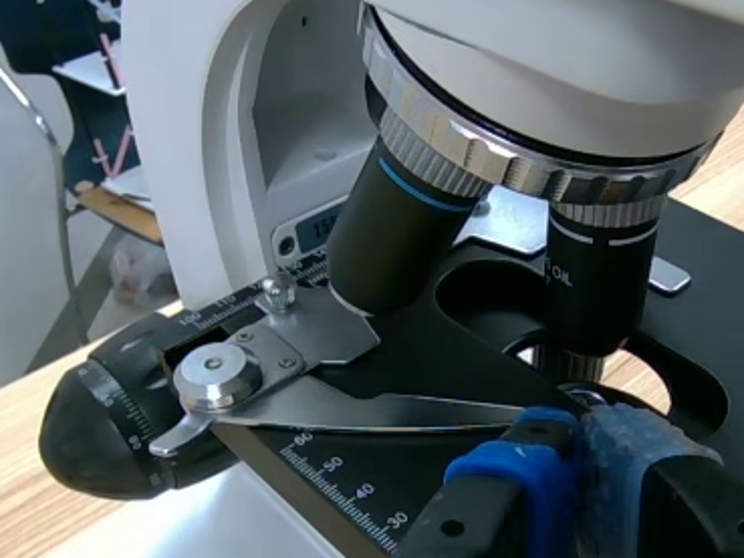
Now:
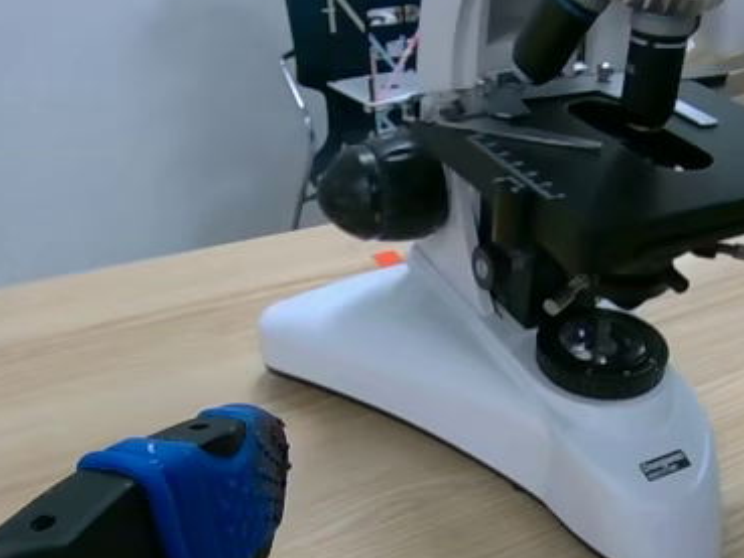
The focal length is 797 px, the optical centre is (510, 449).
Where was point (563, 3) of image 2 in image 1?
[410, 188]
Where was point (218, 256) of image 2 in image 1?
out of view
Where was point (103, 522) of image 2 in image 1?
on the gripper
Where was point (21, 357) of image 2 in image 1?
out of view
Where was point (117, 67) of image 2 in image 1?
out of view
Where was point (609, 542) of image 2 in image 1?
out of view
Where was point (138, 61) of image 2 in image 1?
out of view
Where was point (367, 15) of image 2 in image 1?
out of view
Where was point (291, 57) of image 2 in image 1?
out of view
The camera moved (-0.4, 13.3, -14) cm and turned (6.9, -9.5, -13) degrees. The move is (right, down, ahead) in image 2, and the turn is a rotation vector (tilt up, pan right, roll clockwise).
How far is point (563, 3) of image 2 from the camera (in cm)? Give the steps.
Same point in image 1: (410, 188)
Lens distortion: small
With the camera's turn undone = (410, 188) rotated by (-6.9, 9.5, 13) degrees = (591, 290)
Disparity in y = 290 - 3 = 287 px
Pixels from centre = 290 - 449 = -159 px
Depth = (focal length * move down - pixels from centre * move ahead) / disparity = (797 * 13.3 - (-159) * (-14)) / 287 = (10600.1 - 2226) / 287 = 8374.1 / 287 = 29.2 cm
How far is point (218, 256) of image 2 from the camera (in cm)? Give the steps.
Same point in image 1: out of view, so can't triangulate
Depth by eye ~ 59.3 cm
